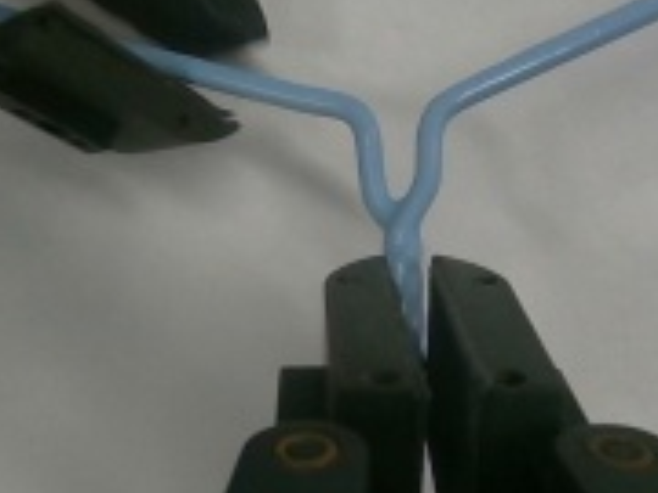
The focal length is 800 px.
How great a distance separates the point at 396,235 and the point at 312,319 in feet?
0.09

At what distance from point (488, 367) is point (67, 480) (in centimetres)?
11.0

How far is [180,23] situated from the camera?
0.486 ft

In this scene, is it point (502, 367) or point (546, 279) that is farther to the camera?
point (546, 279)

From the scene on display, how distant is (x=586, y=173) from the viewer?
0.492 ft

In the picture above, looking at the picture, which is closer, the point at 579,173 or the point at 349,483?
the point at 349,483

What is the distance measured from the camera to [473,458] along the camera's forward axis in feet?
0.25

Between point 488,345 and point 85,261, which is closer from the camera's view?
point 488,345

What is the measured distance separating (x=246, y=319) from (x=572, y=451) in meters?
0.09

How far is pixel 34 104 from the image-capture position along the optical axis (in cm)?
12.7

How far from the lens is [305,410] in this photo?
79 mm

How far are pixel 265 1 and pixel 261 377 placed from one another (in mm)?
75

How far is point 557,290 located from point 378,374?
0.08 meters

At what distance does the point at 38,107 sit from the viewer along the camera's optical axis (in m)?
0.13

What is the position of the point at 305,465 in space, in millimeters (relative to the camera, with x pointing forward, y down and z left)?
(68, 19, 2)

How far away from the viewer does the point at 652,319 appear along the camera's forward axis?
0.477ft

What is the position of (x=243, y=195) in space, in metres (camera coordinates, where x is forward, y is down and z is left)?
(0.159, -0.010, 0.017)

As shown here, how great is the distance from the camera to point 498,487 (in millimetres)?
75

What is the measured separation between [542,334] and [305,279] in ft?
0.15

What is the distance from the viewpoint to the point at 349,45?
15.9cm

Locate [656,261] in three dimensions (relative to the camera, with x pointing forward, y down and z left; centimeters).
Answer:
(14.6, 0.3, -6.1)
